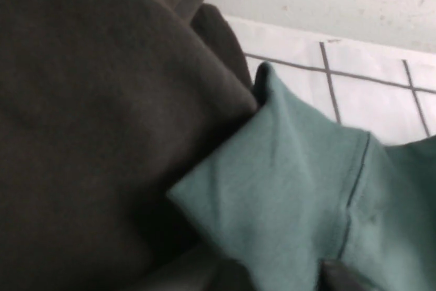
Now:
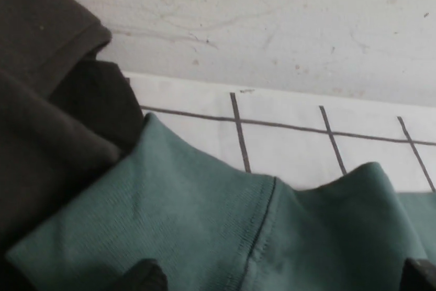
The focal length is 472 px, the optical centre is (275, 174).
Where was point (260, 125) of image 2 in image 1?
[348, 77]
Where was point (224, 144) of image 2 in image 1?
[316, 94]
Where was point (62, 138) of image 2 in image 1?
[219, 87]
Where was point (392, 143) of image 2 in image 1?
out of view
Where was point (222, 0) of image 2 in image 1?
out of view
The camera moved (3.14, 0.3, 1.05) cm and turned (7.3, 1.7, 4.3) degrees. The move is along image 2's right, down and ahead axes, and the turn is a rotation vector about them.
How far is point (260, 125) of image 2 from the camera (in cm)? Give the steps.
Same point in image 1: (348, 77)
Lens distortion: small
Without the rotation = (348, 77) rotated by (-7.3, -1.7, -4.3) degrees = (327, 134)
Disparity in x = 327 − 260 = 67 px
Pixels from centre = 327 − 275 = 52 px
Depth = (focal length × move right − pixels from centre × move ahead) ÷ disparity = (472 × 3.14 − 52 × 1.05) ÷ 67 = (1482.08 − 54.6) ÷ 67 = 1427.48 ÷ 67 = 21.3 cm
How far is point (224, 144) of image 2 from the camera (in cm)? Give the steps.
Same point in image 1: (316, 94)
Lens distortion: small
Without the rotation = (316, 94) rotated by (-7.3, -1.7, -4.3) degrees = (298, 153)
Disparity in x = 298 − 224 = 74 px
Pixels from centre = 298 − 275 = 23 px
Depth = (focal length × move right − pixels from centre × move ahead) ÷ disparity = (472 × 3.14 − 23 × 1.05) ÷ 74 = (1482.08 − 24.15) ÷ 74 = 1457.93 ÷ 74 = 19.7 cm
